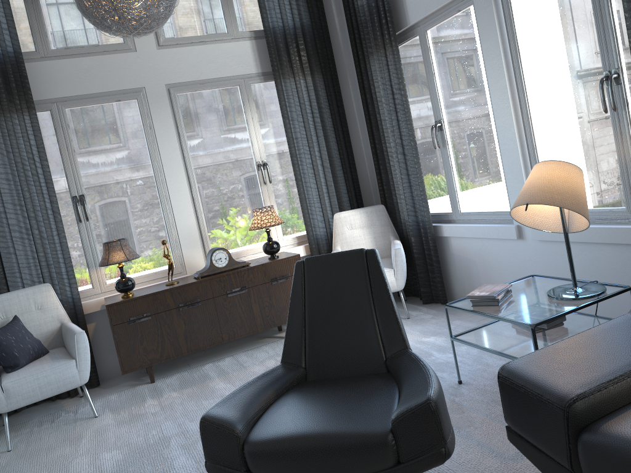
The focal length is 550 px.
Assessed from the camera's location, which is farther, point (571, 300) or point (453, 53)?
point (453, 53)

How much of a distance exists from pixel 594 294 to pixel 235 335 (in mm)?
2427

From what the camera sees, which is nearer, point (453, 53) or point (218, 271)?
point (453, 53)

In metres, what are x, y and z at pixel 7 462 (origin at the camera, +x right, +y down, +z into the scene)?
(-1.64, 1.32, 2.90)

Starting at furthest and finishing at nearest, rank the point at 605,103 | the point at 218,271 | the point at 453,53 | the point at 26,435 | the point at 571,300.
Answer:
the point at 218,271, the point at 453,53, the point at 26,435, the point at 605,103, the point at 571,300

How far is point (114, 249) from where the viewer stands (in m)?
3.66

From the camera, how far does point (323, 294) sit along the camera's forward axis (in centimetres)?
232

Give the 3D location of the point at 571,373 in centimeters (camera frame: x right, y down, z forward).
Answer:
(78, 48, 166)

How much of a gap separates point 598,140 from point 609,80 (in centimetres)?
34

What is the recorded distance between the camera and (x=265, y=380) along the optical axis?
2145 millimetres

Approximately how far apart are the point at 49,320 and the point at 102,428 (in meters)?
0.95

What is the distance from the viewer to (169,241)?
13.9ft

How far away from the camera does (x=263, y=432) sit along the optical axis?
5.98ft

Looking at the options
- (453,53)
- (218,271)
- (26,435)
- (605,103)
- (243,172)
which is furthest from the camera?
(243,172)

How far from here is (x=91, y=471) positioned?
102 inches

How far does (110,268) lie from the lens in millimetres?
4079

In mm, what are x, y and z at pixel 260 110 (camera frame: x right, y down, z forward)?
(-454, -866, 4541)

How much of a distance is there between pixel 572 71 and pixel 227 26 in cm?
269

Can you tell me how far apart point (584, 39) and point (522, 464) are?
2.05 metres

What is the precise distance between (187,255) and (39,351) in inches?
49.3

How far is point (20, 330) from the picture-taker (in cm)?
337

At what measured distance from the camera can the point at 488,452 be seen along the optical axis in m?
2.07

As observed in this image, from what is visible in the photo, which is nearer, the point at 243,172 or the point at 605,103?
the point at 605,103
